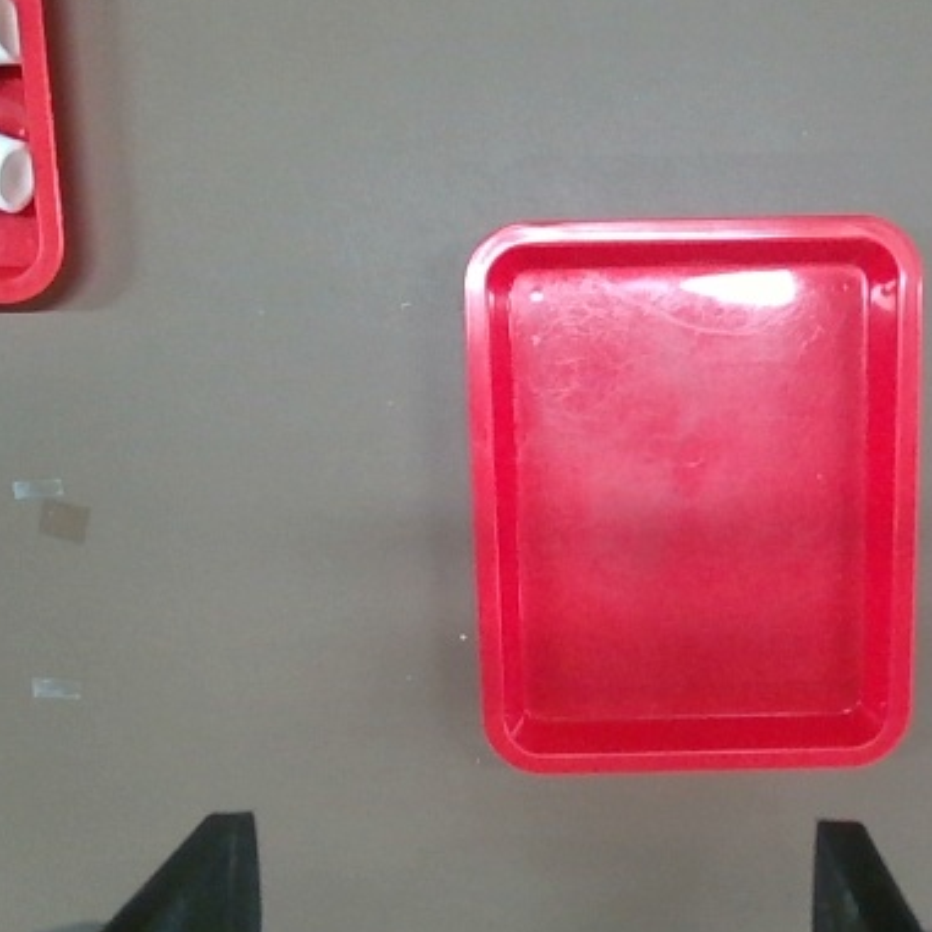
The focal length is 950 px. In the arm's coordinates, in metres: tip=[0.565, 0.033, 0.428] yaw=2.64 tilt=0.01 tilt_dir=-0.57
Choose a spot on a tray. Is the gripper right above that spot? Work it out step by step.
Tray: pixel (695, 387)
Going straight down, the gripper lands at: (591, 511)
Gap right in the image ≈ 0.065 m
Gap up in the image ≈ 0.077 m
Image right, in the arm's axes = (cos(yaw), sin(yaw)) = (cos(2.64), sin(2.64)) = (-0.877, 0.481)
Image up, in the arm's axes = (-sin(yaw), cos(yaw)) = (-0.481, -0.877)
Move = gap right × image right + gap up × image up = 0.065 × (-0.877, 0.481) + 0.077 × (-0.481, -0.877) = (-0.094, -0.036) m
Goal = tip + move = (0.565, 0.033) + (-0.094, -0.036) = (0.471, -0.003) m
Distance to move = √((-0.094)² + (-0.036)²) = 0.101 m
Lined up (within 0.02 m)? 0.101 ≥ 0.02, so no
